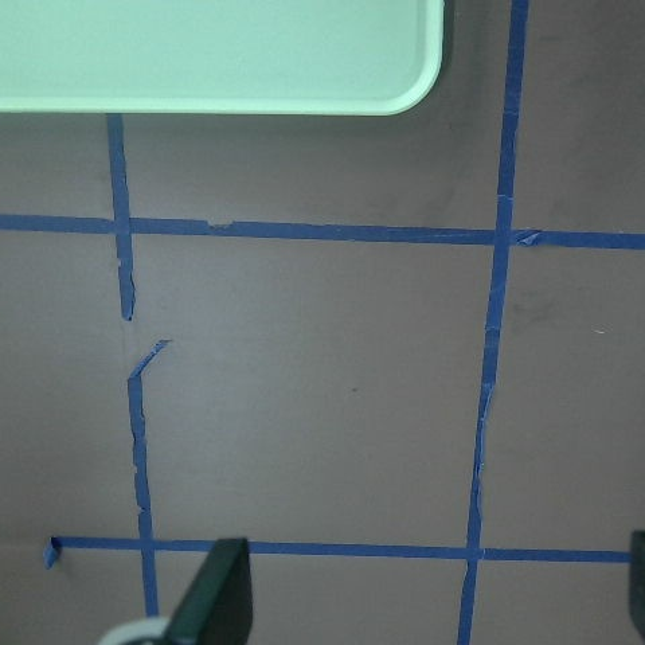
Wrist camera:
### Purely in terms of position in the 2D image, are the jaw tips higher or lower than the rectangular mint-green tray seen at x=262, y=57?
Lower.

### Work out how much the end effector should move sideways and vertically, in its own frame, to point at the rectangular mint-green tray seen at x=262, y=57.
Left 8.8 cm, up 19.2 cm.

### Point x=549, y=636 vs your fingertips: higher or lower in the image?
Lower.

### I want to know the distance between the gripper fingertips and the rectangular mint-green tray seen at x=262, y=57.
Roughly 30.9 cm.

